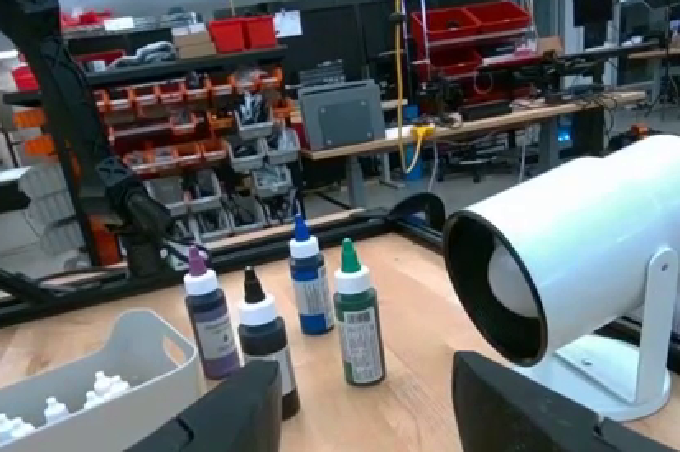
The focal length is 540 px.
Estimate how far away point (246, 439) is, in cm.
7.1
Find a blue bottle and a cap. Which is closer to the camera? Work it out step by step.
Blue bottle: at (305, 255), depth ≈ 50.5 cm
Cap: at (353, 276), depth ≈ 40.8 cm
Depths: 40.8 < 50.5
Answer: cap
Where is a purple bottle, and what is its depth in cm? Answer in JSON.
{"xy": [206, 301], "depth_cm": 45.8}
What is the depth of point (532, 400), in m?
0.080
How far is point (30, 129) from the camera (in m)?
2.476
